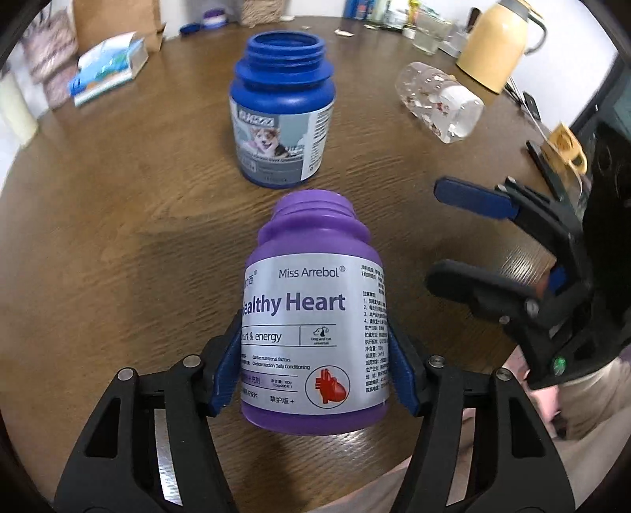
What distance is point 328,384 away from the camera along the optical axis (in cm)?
7.0

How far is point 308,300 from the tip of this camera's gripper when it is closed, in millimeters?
54

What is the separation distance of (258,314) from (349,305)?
32mm

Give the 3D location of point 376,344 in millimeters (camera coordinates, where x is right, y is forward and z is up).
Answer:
(23, 81, -34)

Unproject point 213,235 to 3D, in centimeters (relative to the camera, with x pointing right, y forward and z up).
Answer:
(-6.6, 14.9, 1.0)

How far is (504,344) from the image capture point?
14.2 centimetres

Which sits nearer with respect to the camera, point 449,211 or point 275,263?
point 275,263

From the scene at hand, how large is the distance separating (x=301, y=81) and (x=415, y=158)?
145 mm

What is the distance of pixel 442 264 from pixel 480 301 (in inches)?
0.90

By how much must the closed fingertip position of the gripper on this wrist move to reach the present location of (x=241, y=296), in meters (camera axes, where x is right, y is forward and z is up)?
(-0.042, 0.006, 0.008)

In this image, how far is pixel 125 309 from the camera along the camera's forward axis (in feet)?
0.397

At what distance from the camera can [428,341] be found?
0.139 meters

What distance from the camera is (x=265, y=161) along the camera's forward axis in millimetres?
142

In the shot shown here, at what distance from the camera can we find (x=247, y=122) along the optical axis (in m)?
0.119

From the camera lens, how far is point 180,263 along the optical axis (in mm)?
139

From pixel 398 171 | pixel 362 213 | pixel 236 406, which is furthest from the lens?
pixel 398 171

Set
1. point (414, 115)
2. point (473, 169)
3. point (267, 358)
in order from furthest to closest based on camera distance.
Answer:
point (414, 115)
point (473, 169)
point (267, 358)

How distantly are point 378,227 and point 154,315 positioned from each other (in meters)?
0.161

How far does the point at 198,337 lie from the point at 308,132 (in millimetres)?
135

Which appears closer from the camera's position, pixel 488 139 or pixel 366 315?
pixel 366 315

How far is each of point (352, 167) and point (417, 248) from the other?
8.2cm

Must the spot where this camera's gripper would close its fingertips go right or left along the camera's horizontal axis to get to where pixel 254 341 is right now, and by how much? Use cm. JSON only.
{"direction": "left", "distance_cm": 2.1}

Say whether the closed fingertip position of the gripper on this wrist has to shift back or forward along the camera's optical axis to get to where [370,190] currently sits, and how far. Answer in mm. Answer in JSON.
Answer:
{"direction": "forward", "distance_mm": 49}

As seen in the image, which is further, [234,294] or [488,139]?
[488,139]

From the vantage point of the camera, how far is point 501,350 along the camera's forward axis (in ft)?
0.458

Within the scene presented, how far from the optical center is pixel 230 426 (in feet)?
0.345

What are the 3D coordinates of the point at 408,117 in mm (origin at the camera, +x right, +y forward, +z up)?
(109, 235, 154)
